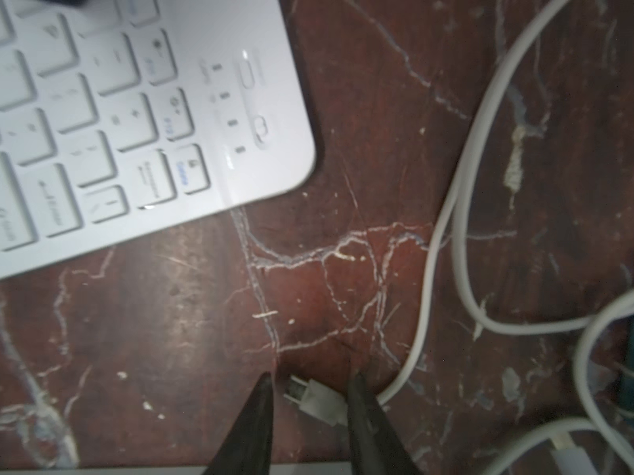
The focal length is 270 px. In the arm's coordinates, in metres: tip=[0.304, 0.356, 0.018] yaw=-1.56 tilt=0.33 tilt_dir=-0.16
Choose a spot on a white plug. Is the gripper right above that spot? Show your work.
White plug: at (316, 401)
Going straight down, the gripper lands at: (309, 373)
Error right in the image ≈ 0.003 m
Error up in the image ≈ -0.010 m
Image right, in the arm's axes = (cos(yaw), sin(yaw)) = (cos(-1.56), sin(-1.56)) = (0.011, -1.000)
Image up, in the arm's axes = (-sin(yaw), cos(yaw)) = (1.000, 0.011)
Move = error right * image right + error up * image up = 0.003 * (0.011, -1.000) + (-0.010) * (1.000, 0.011) = (-0.010, -0.003) m
Goal = tip + move = (0.304, 0.356) + (-0.010, -0.003) = (0.294, 0.353) m
Distance to move = sqrt((-0.010)^2 + (-0.003)^2) = 0.010 m
Lined up (within 0.02 m)? 0.010 < 0.02, so yes
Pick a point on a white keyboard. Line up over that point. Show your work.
White keyboard: at (58, 123)
Going straight down, the gripper lands at: (309, 373)
Error right in the image ≈ -0.082 m
Error up in the image ≈ 0.084 m
Image right, in the arm's axes = (cos(yaw), sin(yaw)) = (cos(-1.56), sin(-1.56)) = (0.011, -1.000)
Image up, in the arm's axes = (-sin(yaw), cos(yaw)) = (1.000, 0.011)
Move = error right * image right + error up * image up = -0.082 * (0.011, -1.000) + 0.084 * (1.000, 0.011) = (0.083, 0.083) m
Goal = tip + move = (0.304, 0.356) + (0.083, 0.083) = (0.387, 0.439) m
Distance to move = sqrt(0.083^2 + 0.083^2) = 0.117 m
Lined up before moving (within 0.02 m)? 0.117 >= 0.02, so no
